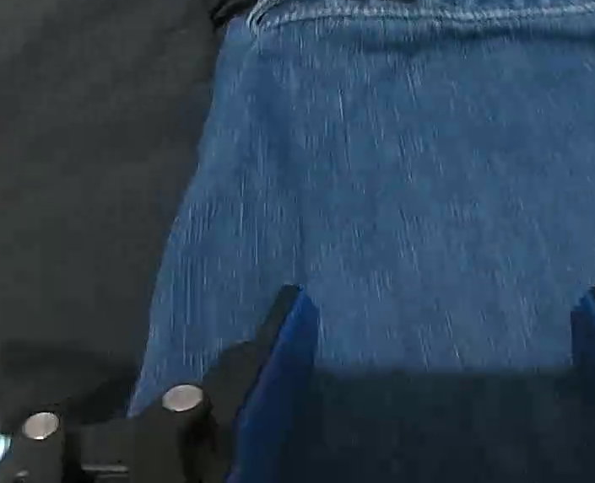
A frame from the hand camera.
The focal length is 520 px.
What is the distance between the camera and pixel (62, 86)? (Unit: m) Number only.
0.185
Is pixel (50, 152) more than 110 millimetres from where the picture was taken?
yes
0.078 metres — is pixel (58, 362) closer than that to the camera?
no
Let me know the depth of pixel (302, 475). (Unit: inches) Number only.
4.5
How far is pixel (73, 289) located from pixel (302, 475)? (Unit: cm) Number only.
8.1
